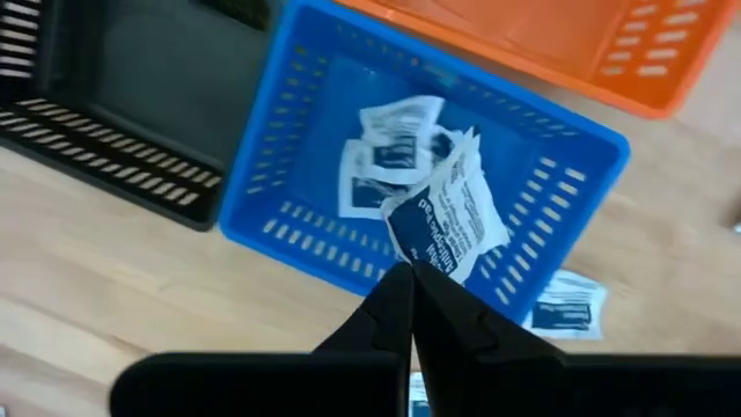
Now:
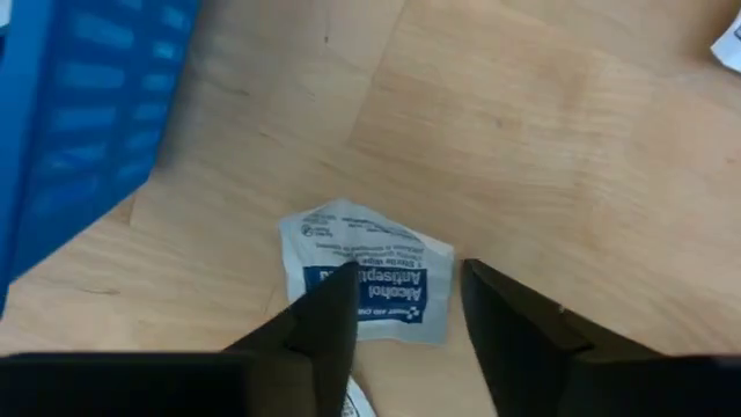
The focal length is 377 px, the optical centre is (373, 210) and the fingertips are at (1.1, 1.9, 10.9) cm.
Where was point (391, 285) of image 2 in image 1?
[575, 313]
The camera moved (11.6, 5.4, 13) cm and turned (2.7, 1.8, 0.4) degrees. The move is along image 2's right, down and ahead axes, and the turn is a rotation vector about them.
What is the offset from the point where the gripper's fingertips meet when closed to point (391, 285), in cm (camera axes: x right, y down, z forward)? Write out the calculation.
Match in image 1: (575, 313)
Lens distortion: small
With the camera's turn undone = (575, 313) rotated by (-2.7, -1.8, -0.4) degrees = (563, 329)
Parallax in x = 563 − 391 = 172 px
Pixels from centre = 563 − 373 = 190 px
Depth = (focal length × move right − pixels from centre × move ahead) ÷ parallax = (377 × 11.6 − 190 × 13) ÷ 172 = (4373.2 − 2470) ÷ 172 = 1903.2 ÷ 172 = 11.1 cm
Right of the camera = (x − centre x) × depth ÷ focal length = (391 − 373) × 11.1 ÷ 377 = 0.5 cm
Down from the camera = (y − centre y) × depth ÷ focal length = (285 − 210) × 11.1 ÷ 377 = 2.2 cm
From the fingertips = (right, down, depth) − fingertips = (0.5, 2.2, 11.1) − (1.1, 1.9, 10.9) = (-0.6, 0.3, 0.2) cm
Is that point where the fingertips would close? yes
